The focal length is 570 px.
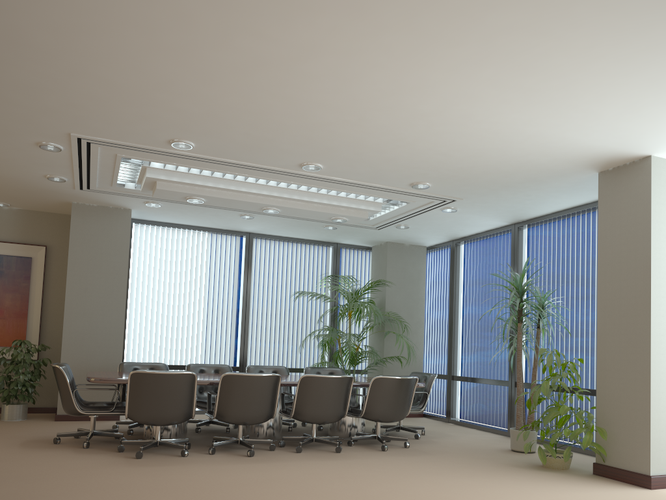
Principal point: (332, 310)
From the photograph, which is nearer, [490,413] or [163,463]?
[163,463]

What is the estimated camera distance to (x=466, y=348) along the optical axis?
30.5 ft

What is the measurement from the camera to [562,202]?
7.06m

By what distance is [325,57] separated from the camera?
3.78 meters

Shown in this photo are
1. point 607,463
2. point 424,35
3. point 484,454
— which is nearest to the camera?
point 424,35

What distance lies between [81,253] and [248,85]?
4.87m

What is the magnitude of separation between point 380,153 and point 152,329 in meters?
5.20

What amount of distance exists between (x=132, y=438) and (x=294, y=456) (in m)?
2.07

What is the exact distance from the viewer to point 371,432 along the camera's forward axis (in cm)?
796

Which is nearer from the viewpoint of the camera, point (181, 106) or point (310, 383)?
point (181, 106)

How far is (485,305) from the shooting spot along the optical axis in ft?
29.5

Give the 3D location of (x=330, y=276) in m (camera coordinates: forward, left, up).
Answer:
(10.34, 0.04, 0.63)

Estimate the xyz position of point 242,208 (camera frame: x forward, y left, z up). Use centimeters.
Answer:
(722, 113, 130)

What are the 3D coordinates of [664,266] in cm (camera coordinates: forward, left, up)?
(532, -307, 41)

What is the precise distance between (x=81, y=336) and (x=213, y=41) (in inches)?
219

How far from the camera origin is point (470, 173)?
6.07m

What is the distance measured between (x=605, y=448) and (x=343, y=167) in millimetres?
3840

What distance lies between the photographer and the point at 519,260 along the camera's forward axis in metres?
8.17

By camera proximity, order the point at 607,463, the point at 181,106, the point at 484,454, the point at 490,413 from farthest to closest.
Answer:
the point at 490,413 → the point at 484,454 → the point at 607,463 → the point at 181,106

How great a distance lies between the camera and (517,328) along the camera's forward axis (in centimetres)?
705

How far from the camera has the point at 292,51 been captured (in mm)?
3723

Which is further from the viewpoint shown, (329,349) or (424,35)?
(329,349)

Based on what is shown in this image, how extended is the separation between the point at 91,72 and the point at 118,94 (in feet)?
1.17
